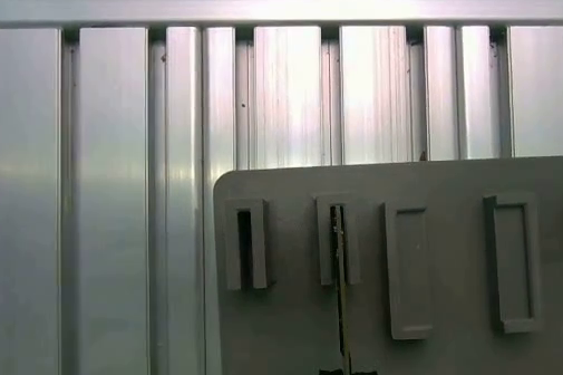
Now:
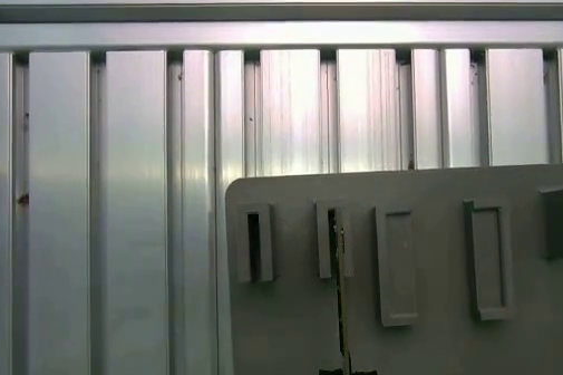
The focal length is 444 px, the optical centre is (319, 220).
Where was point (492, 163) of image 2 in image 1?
[514, 154]
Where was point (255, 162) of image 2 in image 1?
[248, 154]
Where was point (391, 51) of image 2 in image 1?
[401, 29]
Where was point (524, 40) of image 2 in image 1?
[551, 17]
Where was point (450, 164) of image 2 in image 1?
[468, 156]
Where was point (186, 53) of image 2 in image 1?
[170, 30]
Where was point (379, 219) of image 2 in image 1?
[389, 217]
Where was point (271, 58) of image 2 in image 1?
[266, 36]
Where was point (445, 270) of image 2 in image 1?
[463, 275]
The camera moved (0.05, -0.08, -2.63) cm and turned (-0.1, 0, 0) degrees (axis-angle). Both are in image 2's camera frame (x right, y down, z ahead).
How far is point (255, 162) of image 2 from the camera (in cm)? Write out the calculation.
Same point in image 1: (248, 154)
Lens distortion: small
Corrected for the turn = (248, 154) rotated by (0.1, 0, 0) degrees = (248, 153)
Disparity in y = 153 - 162 = -9 px, too small to triangulate
Depth ~ 23.0 cm
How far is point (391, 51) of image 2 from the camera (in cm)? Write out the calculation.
Same point in image 1: (401, 29)
Lens distortion: small
Corrected for the turn = (401, 29) rotated by (0.1, 0, 0) degrees = (401, 28)
Disparity in y = 28 - 51 = -23 px
Pixels from centre = 28 - 220 = -192 px
Depth = (focal length * move down - pixels from centre * move ahead) / disparity = (444 * (-0.08) - (-192) * (-2.63)) / (-23) = (-35.52 - 504.96) / (-23) = -540.48 / (-23) = 23.5 cm
